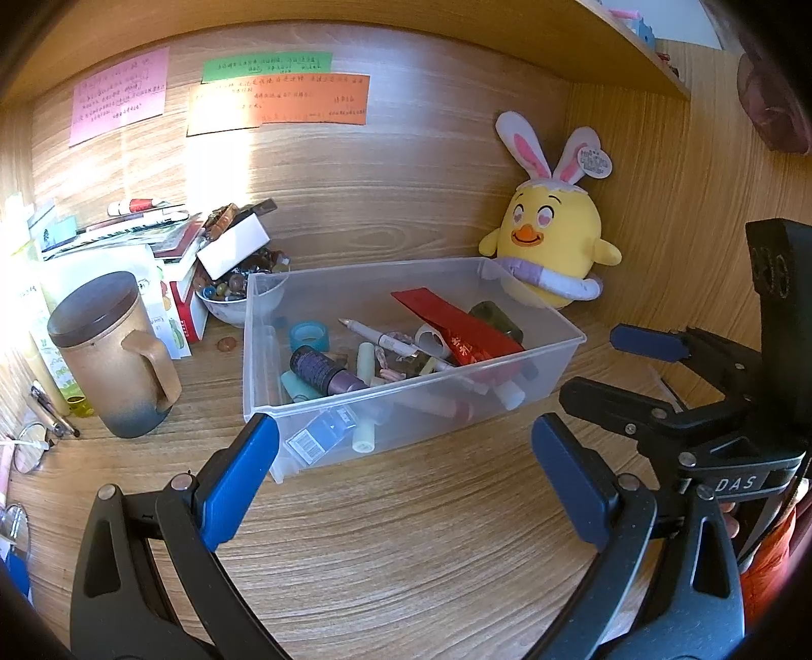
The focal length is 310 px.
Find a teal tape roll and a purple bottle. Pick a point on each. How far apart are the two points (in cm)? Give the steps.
Teal tape roll: pixel (308, 335), depth ≈ 28.2 cm
Purple bottle: pixel (325, 371), depth ≈ 22.0 cm
Offset in the image plane ≈ 4.1 cm
Depth offset = 28.2 − 22.0 = 6.2 cm
Distance = √(offset in the image plane² + depth offset²) = √(4.1² + 6.2²) = 7.4 cm
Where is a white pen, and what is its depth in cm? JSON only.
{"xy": [386, 340], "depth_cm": 27.9}
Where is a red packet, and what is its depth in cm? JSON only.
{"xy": [457, 325], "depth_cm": 26.2}
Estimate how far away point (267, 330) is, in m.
0.280
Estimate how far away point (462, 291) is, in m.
0.354
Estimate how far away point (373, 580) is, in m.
0.137
